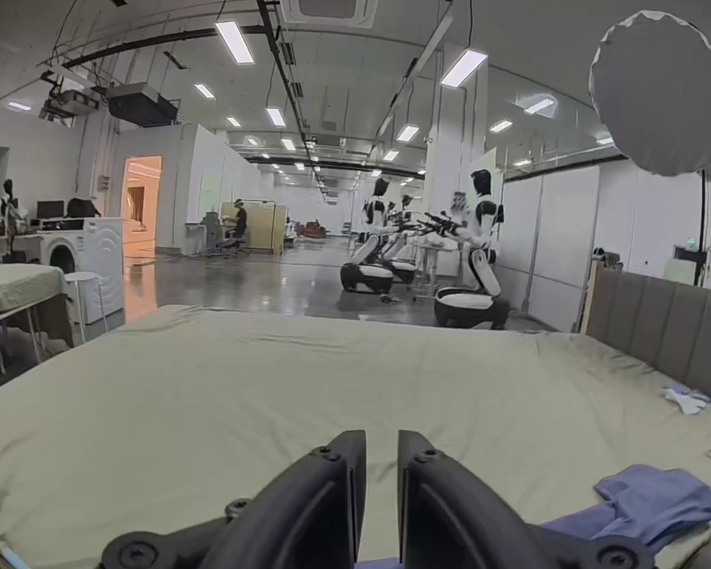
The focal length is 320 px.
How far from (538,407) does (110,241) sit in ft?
9.862

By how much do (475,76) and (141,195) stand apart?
8175 millimetres

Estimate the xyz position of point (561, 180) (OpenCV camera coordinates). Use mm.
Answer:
(2253, -1186, 2879)

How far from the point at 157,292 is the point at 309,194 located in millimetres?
5200

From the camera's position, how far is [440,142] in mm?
6041

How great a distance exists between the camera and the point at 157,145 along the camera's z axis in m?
6.084

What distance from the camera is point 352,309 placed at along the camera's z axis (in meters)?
3.487

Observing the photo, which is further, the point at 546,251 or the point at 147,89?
the point at 147,89

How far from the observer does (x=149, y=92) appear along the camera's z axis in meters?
4.720

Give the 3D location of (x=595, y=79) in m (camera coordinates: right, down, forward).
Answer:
(1.206, -1.095, 1.087)

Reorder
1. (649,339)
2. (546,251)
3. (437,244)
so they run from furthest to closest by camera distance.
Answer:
1. (437,244)
2. (546,251)
3. (649,339)

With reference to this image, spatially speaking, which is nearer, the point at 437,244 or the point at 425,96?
the point at 437,244

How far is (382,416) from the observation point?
57.1 centimetres

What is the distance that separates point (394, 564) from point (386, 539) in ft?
0.140

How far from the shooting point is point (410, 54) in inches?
227.39

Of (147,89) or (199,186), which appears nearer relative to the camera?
(147,89)

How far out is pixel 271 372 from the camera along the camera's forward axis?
72.7 cm

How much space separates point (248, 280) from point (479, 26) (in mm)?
6280

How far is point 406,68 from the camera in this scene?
20.696 ft

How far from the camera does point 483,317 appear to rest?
270.4 cm

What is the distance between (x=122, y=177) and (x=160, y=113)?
6.032ft

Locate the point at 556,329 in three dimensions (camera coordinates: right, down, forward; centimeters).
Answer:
(215.1, 46.9, 290.1)

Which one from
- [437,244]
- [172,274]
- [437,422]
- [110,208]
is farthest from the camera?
[110,208]
